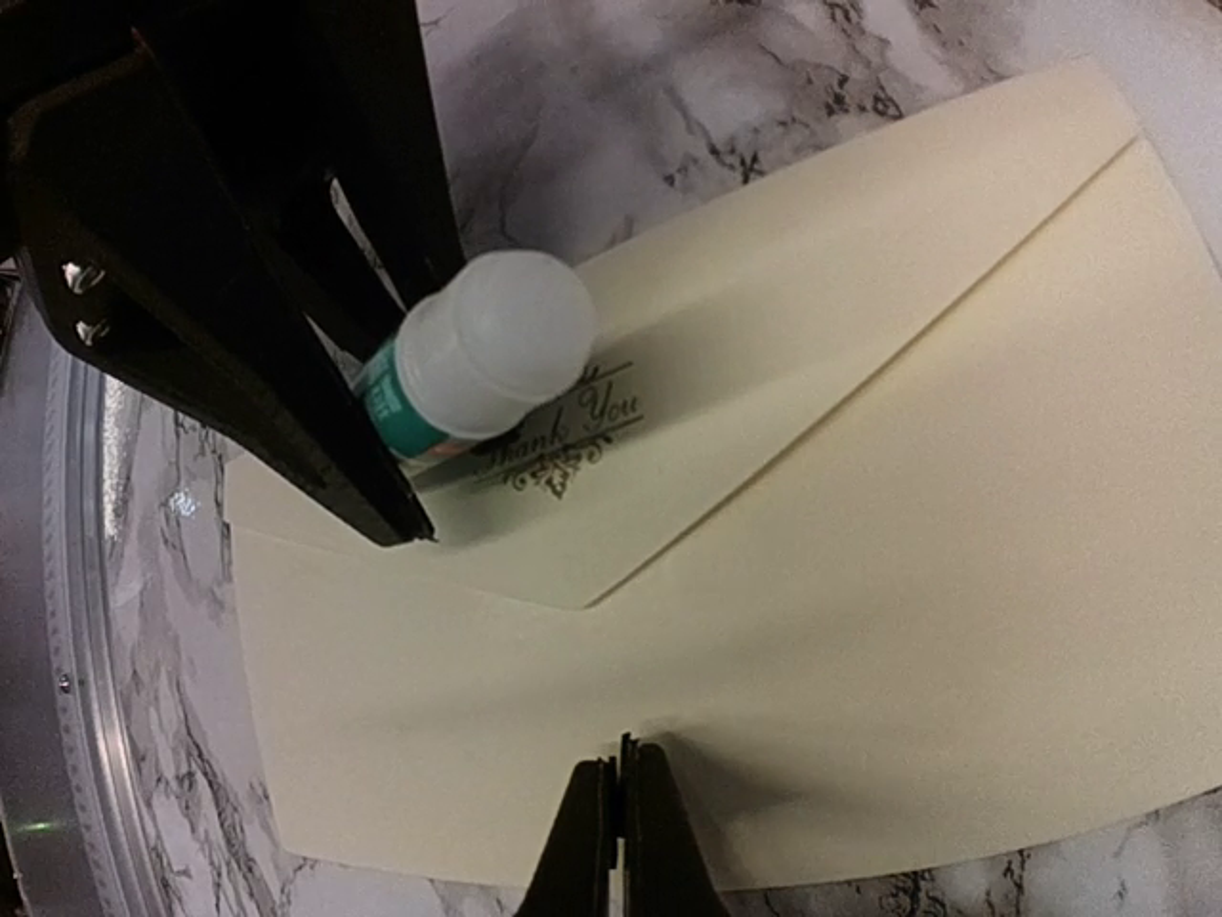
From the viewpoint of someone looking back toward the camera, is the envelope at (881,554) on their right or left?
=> left
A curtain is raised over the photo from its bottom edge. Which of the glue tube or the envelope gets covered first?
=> the envelope
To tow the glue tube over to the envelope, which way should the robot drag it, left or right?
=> right
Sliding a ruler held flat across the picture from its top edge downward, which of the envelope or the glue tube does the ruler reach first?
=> the glue tube
